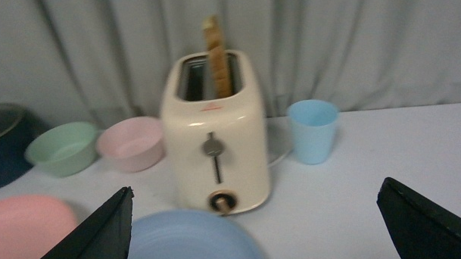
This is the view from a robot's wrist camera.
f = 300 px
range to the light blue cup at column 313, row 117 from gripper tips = 16 in
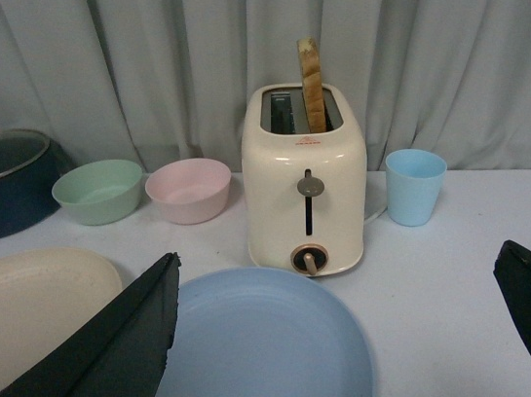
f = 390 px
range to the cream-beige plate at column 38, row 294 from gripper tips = 17 in
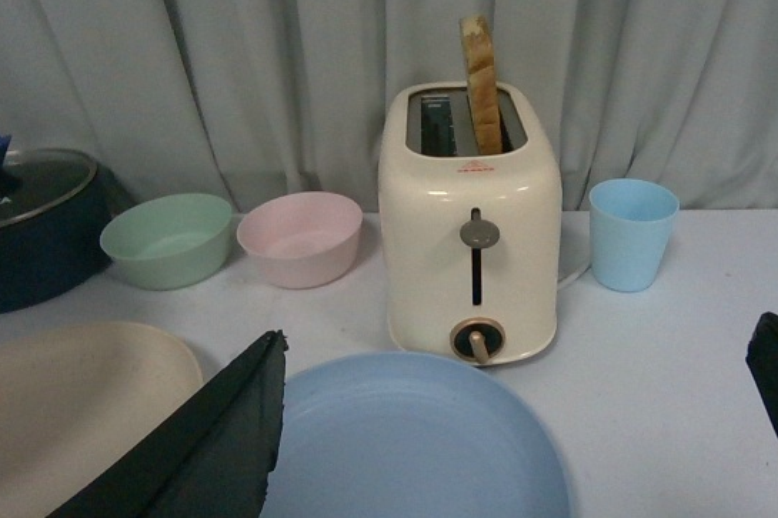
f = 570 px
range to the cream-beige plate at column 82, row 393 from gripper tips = 17 in
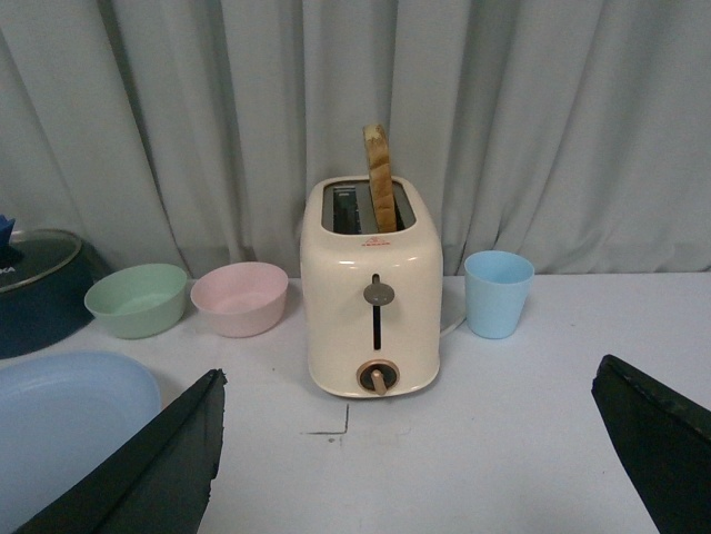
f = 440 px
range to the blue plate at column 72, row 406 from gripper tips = 18 in
